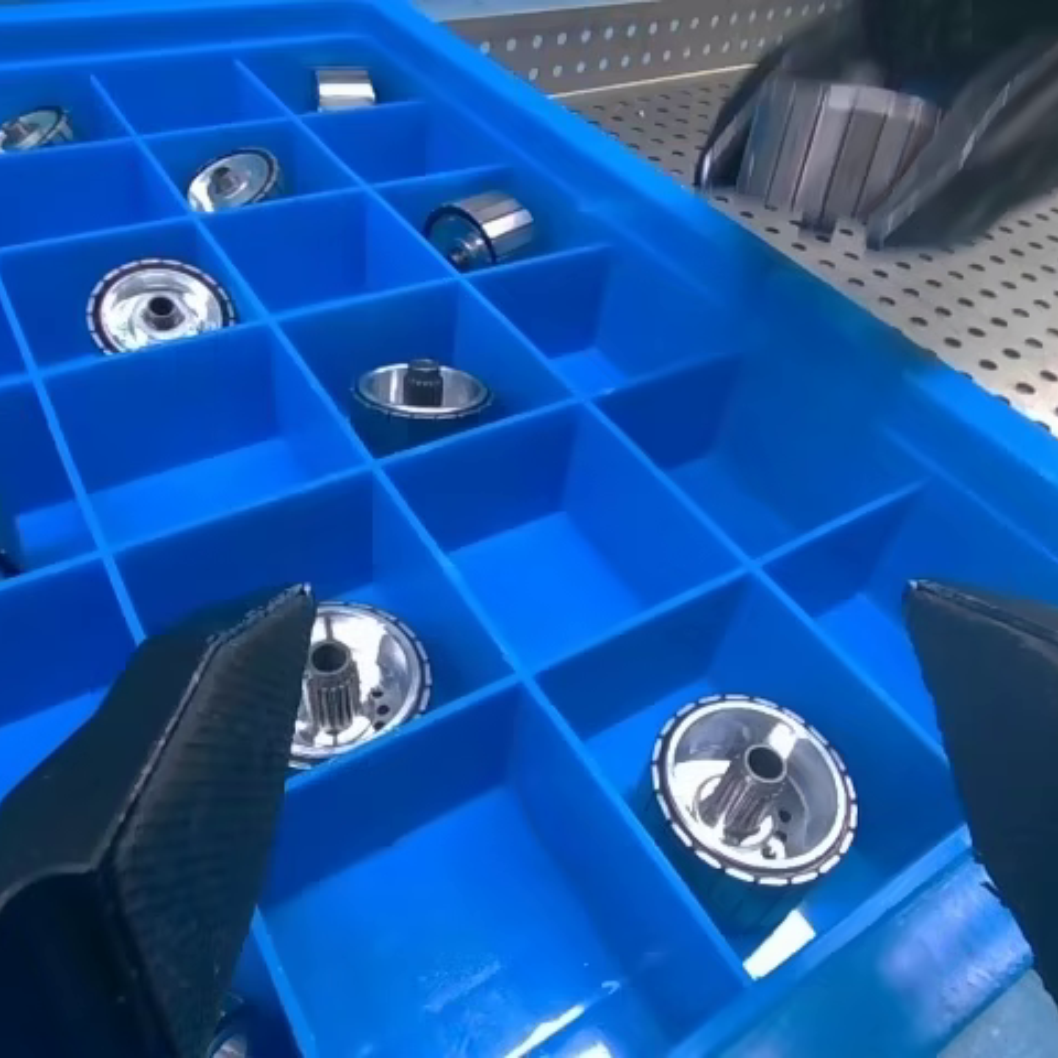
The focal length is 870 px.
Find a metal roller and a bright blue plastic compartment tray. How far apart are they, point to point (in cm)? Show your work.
Metal roller: pixel (750, 792), depth ~ 15.3 cm
Bright blue plastic compartment tray: pixel (492, 893), depth ~ 15.6 cm
Offset in the image plane ~ 5.0 cm
Depth offset = 15.6 - 15.3 = 0.3 cm
Straight-line distance = sqrt(offset in the image plane**2 + depth offset**2) = sqrt(5.0**2 + 0.3**2) = 5.0 cm
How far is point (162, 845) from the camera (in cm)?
6.4
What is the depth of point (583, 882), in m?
0.153
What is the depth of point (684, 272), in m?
0.239
